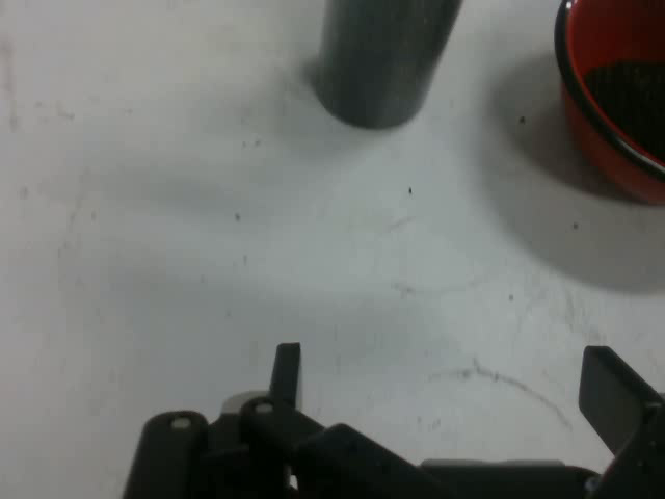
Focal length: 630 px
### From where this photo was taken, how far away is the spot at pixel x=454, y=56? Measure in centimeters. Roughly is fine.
37 centimeters

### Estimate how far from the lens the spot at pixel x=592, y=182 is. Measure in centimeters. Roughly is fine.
35 centimeters

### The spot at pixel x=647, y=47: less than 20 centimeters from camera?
no

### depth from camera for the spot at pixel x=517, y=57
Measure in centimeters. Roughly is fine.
38 centimeters

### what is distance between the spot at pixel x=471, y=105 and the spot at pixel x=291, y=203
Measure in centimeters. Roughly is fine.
12 centimeters

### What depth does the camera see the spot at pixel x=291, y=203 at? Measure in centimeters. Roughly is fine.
32 centimeters

